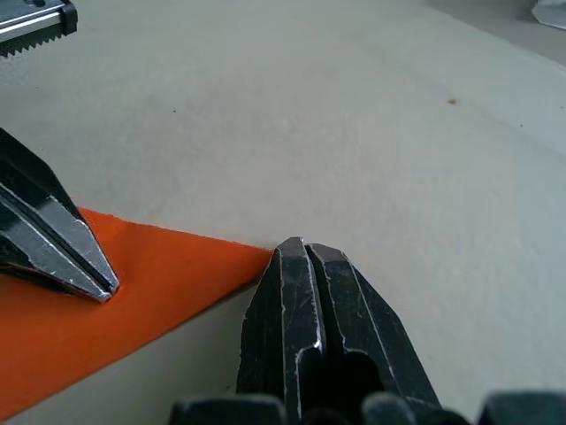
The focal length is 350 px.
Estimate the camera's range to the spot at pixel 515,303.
10.0 cm
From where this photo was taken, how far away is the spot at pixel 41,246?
9.0 cm
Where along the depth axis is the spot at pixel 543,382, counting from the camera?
8.8 cm
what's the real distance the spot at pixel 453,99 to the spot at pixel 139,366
15.8 cm
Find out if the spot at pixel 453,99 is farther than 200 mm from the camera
no
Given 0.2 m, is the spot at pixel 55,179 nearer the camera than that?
yes
